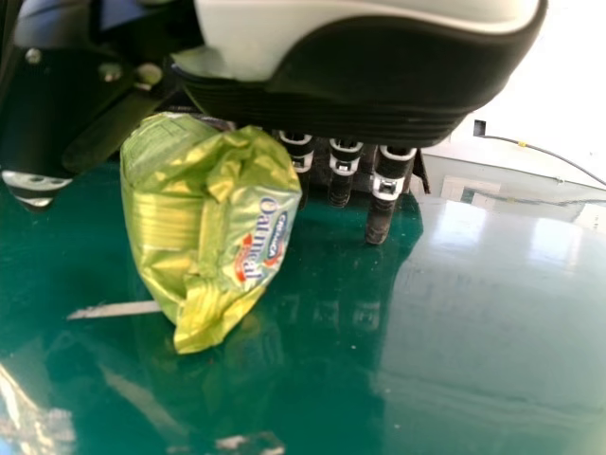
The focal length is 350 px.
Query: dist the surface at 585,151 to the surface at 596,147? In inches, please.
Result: In the real scene, the surface at 585,151 and the surface at 596,147 are separated by 1 in, point to point.
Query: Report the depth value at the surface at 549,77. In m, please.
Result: In camera coordinates, the surface at 549,77 has a depth of 0.59 m.
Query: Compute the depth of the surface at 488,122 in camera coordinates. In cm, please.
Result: The camera sees the surface at 488,122 at a depth of 65 cm.
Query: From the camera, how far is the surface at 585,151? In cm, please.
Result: The camera sees the surface at 585,151 at a depth of 58 cm.
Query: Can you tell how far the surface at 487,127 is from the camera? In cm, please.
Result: From the lens, the surface at 487,127 is about 65 cm away.
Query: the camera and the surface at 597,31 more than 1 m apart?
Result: no
